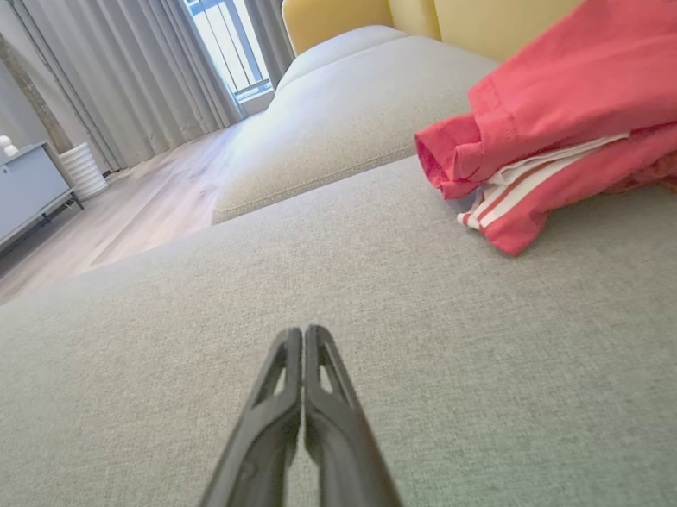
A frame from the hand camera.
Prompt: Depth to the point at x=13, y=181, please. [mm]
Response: 2355 mm

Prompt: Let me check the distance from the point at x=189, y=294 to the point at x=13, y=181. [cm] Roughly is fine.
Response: 274 cm

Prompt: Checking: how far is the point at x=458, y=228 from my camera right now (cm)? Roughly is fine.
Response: 29 cm

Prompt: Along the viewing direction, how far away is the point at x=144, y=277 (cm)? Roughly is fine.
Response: 39 cm

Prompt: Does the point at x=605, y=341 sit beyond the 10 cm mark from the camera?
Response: yes

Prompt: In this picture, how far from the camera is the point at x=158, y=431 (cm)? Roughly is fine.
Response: 21 cm

